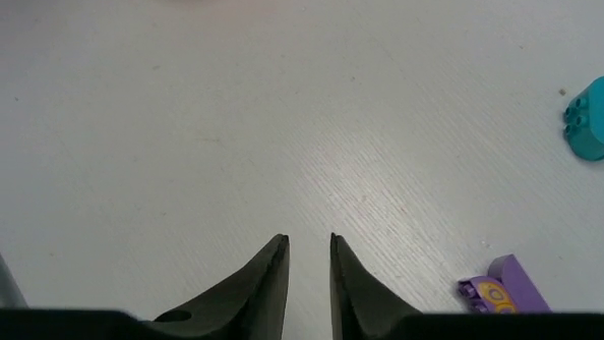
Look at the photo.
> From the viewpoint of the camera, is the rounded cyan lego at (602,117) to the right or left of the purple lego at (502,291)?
right
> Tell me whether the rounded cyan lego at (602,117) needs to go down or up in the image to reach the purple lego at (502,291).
down
